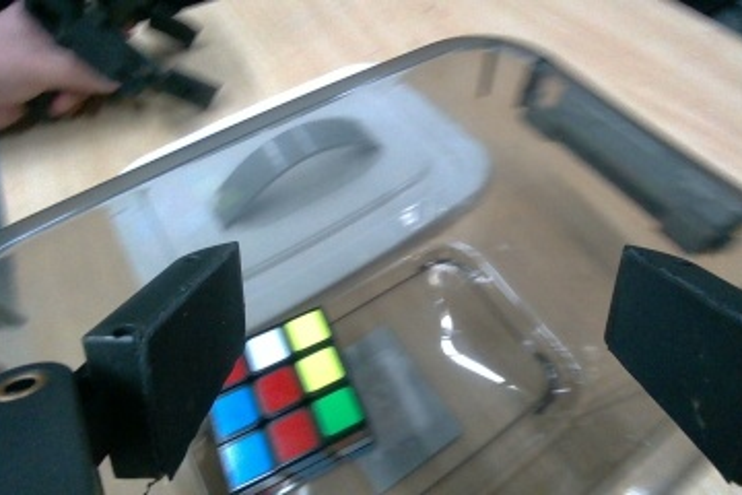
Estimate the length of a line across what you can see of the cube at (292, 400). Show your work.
Physical size ≈ 6.5 cm
Opposite edges: (214, 433), (348, 378)
Size in the image = √((348 - 214)² + (433 - 378)²) = 145 px
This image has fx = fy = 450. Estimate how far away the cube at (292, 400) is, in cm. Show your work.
Distance = focal length · physical size / size in the image = 450 · 6.5 / 145 = 20.2 cm
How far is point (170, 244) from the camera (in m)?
0.292
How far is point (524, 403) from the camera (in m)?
0.233
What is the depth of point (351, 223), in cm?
29.8
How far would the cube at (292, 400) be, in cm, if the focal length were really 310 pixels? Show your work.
Distance = focal length · physical size / size in the image = 310 · 6.5 / 145 = 13.9 cm
